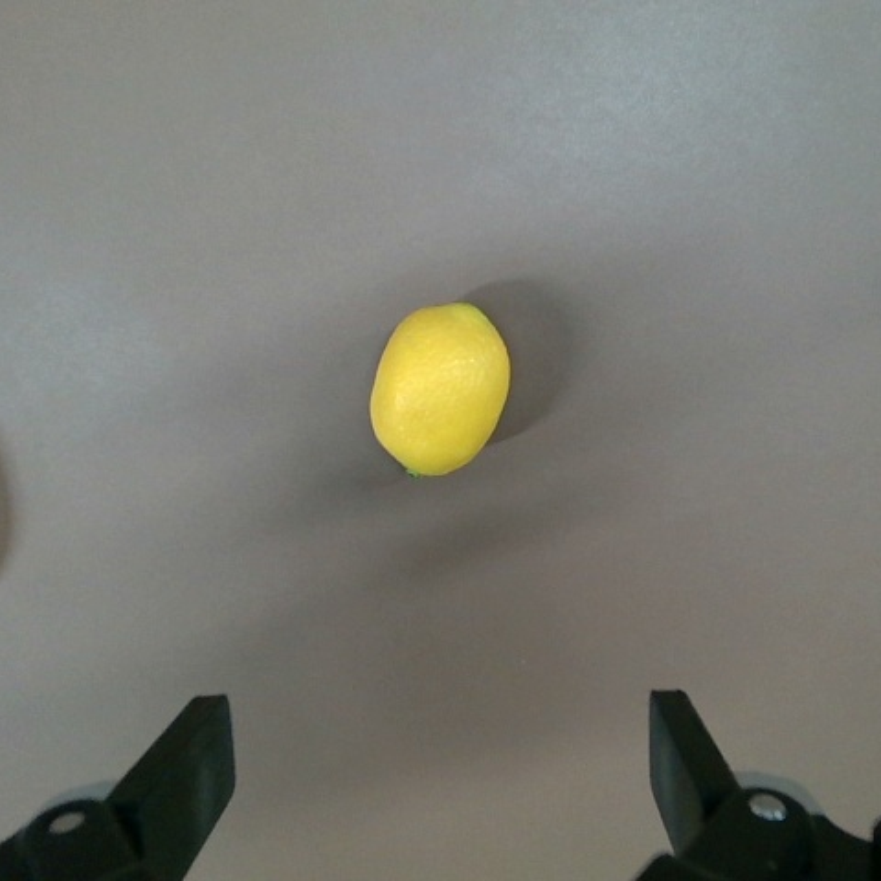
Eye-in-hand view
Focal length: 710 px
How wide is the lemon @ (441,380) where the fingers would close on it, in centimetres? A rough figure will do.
My estimate is 6 cm.
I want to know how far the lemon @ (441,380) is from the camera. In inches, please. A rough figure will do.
Somewhere near 12 in.
